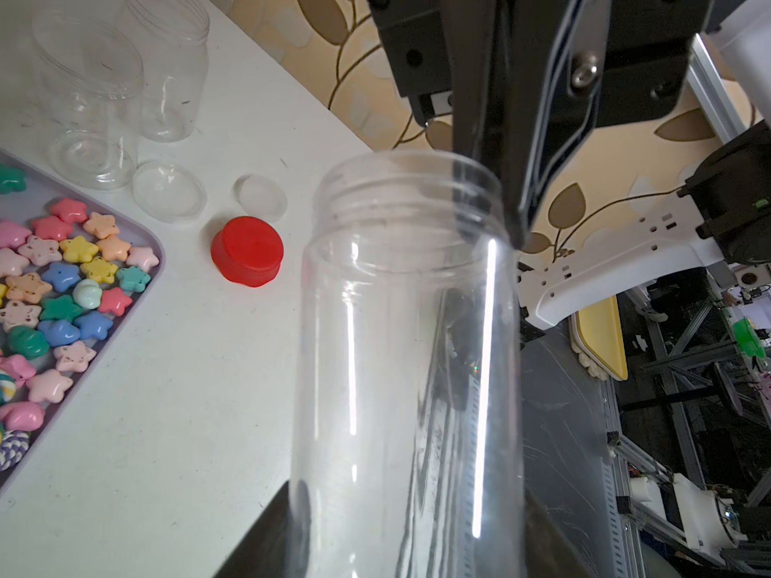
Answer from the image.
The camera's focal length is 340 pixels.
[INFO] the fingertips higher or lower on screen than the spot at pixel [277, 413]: lower
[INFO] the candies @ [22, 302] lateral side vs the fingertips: left
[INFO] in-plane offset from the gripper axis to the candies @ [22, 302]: 285mm to the left, 25mm down
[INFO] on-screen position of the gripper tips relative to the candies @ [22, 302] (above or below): below
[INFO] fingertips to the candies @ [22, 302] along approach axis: 166mm
